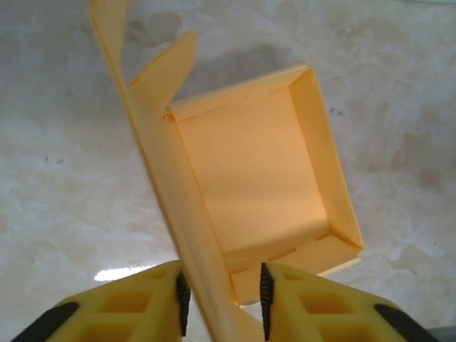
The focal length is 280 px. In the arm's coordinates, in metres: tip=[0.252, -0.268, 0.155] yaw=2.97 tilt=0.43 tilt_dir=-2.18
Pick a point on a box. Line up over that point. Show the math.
Box: pixel (241, 160)
Where the gripper would land: (192, 202)
Error right in the picture ~ 0.040 m
Error up in the picture ~ 0.034 m
Picture right, in the arm's axes = (cos(yaw), sin(yaw)) = (cos(2.97), sin(2.97)) = (-0.985, 0.171)
Picture up, in the arm's axes = (-sin(yaw), cos(yaw)) = (-0.171, -0.985)
Move = error right * picture right + error up * picture up = 0.040 * (-0.985, 0.171) + 0.034 * (-0.171, -0.985) = (-0.045, -0.027) m
Goal = tip + move = (0.252, -0.268) + (-0.045, -0.027) = (0.207, -0.295) m
Distance to move = sqrt((-0.045)**2 + (-0.027)**2) = 0.052 m
Lined up before moving (within 0.02 m)? 0.052 >= 0.02, so no
